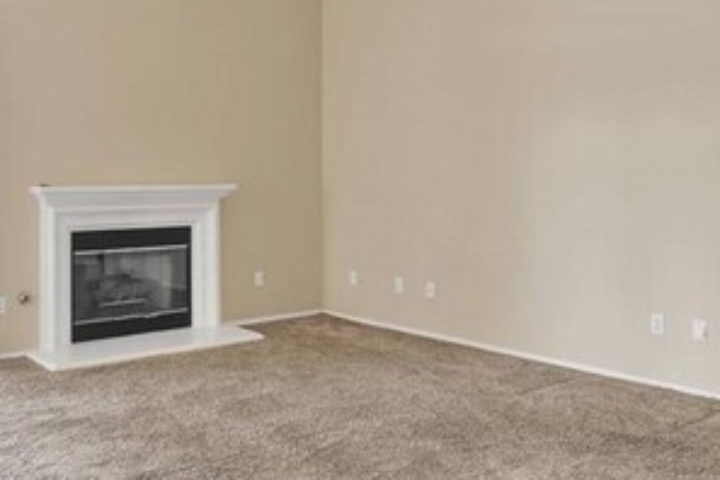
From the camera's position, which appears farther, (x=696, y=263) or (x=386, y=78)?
(x=386, y=78)

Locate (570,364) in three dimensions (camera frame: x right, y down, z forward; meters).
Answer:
(1.30, 0.77, 5.15)

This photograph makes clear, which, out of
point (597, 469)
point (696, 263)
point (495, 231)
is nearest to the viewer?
point (597, 469)

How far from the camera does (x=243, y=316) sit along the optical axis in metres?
6.19

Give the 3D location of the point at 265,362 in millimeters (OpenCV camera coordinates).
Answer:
(-651, 801, 4994)

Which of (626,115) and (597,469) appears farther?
(626,115)

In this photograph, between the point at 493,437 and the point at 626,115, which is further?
the point at 626,115

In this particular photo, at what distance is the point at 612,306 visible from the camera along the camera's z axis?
495 centimetres

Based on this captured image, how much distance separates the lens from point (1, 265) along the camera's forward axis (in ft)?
15.5

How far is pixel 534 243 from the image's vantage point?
17.3 feet

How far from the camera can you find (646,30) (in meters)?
4.66

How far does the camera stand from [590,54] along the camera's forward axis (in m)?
4.92

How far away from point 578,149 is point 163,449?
10.5 feet

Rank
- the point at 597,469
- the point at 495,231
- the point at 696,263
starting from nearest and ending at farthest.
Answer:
the point at 597,469 → the point at 696,263 → the point at 495,231

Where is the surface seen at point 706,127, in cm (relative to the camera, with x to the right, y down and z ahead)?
(191, -66, 449)

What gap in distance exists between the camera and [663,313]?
4.75m

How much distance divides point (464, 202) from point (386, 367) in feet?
4.63

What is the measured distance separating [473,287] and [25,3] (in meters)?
3.77

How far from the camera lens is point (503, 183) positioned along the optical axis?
17.8 feet

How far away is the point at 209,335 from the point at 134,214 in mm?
1091

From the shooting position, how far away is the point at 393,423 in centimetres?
394

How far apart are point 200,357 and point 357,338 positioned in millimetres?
1303

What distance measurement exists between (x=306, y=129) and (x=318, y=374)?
257cm
